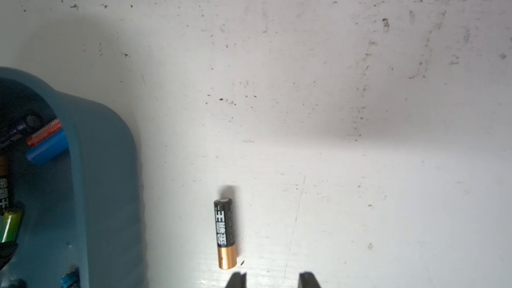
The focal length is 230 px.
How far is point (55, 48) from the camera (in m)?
0.190
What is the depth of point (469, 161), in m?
0.163
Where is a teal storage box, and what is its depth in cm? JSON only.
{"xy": [76, 195], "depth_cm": 12.6}
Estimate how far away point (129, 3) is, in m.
0.182
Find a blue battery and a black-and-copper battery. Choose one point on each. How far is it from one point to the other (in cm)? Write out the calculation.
Blue battery: pixel (56, 143), depth ≈ 18.0 cm
Black-and-copper battery: pixel (226, 235), depth ≈ 17.1 cm
Difference in the image plane ≈ 14.8 cm
Depth difference = 18.0 - 17.1 = 0.9 cm
Total distance = √(difference in the image plane² + depth difference²) = √(14.8² + 0.9²) = 14.8 cm
